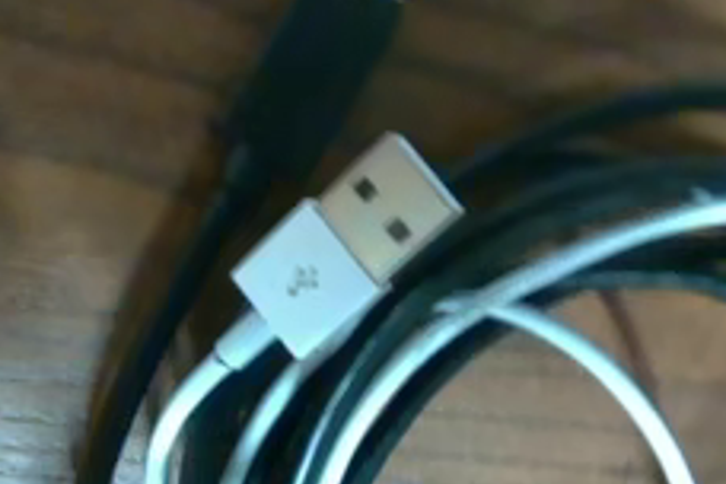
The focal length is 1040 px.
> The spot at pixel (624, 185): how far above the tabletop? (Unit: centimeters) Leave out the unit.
2.6
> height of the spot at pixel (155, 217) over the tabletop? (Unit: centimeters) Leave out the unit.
0.0
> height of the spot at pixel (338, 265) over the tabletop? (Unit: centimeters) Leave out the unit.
3.4
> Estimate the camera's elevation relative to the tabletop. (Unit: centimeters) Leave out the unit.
14.8
